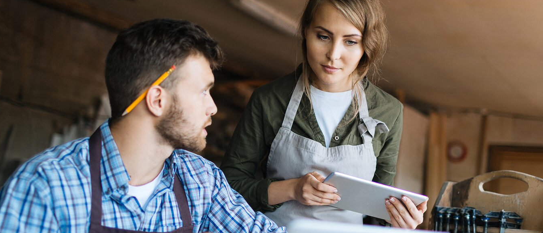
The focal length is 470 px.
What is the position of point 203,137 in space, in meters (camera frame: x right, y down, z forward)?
(-0.21, 0.06, 1.46)

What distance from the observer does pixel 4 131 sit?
4599mm

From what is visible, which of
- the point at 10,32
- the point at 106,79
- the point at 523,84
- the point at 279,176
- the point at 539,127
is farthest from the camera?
the point at 539,127

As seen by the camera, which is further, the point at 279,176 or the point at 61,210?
the point at 279,176

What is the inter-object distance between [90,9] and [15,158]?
1711 millimetres

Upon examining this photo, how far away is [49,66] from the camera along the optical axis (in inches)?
194

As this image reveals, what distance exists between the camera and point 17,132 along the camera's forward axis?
4.69 metres

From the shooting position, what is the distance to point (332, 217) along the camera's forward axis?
197 cm

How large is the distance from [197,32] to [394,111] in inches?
39.7

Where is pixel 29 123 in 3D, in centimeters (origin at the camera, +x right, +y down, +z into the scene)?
(-246, 7, 479)

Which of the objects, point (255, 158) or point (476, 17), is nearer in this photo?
point (255, 158)

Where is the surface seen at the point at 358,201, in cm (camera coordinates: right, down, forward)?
(31, 31, 170)

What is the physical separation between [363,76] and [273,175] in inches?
22.5

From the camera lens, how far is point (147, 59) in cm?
137

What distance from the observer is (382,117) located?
2040 millimetres

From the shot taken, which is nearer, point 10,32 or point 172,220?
point 172,220

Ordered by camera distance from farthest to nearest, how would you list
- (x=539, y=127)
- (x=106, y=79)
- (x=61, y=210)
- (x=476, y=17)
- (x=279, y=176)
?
1. (x=539, y=127)
2. (x=476, y=17)
3. (x=279, y=176)
4. (x=106, y=79)
5. (x=61, y=210)

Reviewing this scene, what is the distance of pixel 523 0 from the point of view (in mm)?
3349

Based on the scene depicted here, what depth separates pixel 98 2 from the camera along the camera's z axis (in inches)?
198

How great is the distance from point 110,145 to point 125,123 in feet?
0.28

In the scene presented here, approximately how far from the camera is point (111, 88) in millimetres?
1401

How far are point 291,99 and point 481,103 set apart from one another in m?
6.27

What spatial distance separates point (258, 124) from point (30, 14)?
12.4ft
